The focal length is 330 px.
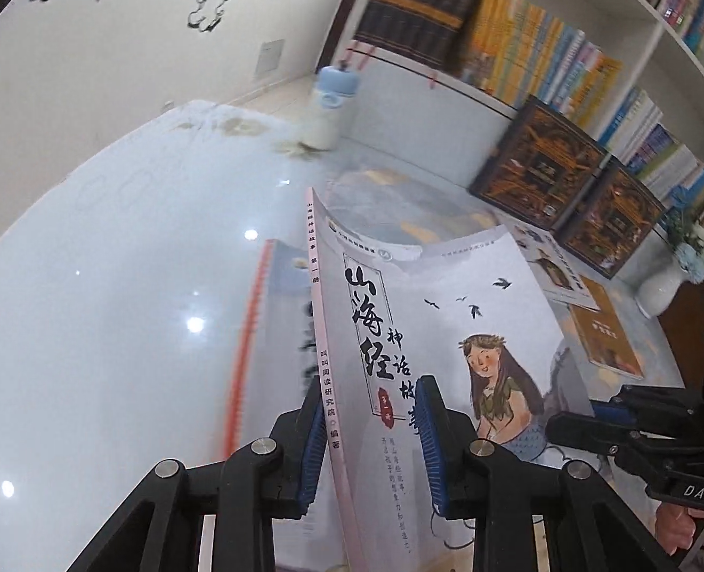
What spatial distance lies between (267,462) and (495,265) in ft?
0.613

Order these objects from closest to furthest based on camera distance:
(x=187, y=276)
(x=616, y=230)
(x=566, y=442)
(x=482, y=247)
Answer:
(x=566, y=442) < (x=482, y=247) < (x=187, y=276) < (x=616, y=230)

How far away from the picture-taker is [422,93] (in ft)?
1.596

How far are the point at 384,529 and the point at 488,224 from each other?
1.689 ft

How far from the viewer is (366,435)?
4.35 inches

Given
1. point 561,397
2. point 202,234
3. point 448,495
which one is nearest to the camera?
point 448,495

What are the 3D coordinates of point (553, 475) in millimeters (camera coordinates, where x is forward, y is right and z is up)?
(59, 49, -46)

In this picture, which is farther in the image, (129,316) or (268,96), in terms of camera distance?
(268,96)

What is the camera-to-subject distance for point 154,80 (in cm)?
122.6

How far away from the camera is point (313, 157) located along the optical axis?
18.81 inches

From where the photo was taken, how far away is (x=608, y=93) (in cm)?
40.6

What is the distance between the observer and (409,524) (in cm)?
9.3

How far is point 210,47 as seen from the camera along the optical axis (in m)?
1.521

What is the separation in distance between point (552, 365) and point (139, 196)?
413 millimetres

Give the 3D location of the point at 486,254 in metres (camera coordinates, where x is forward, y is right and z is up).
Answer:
(0.209, 0.092, 0.023)

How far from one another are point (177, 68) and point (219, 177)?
169.3 centimetres

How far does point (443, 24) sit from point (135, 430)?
2.137ft

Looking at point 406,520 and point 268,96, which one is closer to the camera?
point 406,520

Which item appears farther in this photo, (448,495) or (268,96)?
(268,96)

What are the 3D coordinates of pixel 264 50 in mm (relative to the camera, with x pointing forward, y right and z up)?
(2188, -781, 2012)

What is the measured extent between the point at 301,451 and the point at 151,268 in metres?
0.248

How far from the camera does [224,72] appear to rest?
1.839 meters

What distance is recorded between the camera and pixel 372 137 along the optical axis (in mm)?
560
